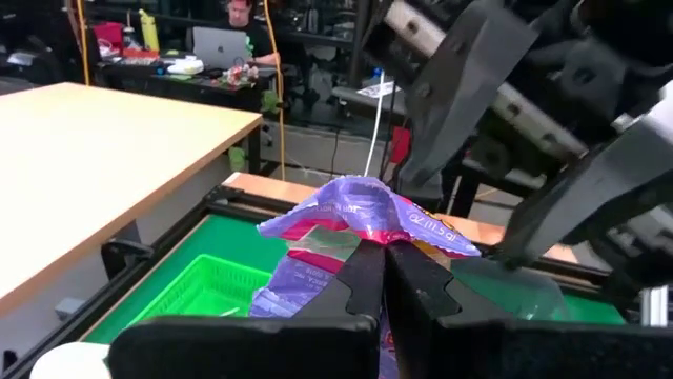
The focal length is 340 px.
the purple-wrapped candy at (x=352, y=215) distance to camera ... 105 mm.
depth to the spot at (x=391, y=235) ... 101 mm.
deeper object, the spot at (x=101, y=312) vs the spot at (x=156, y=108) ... The spot at (x=156, y=108).
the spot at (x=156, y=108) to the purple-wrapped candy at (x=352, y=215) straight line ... 1141 mm.
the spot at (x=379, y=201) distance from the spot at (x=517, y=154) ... 97 mm.
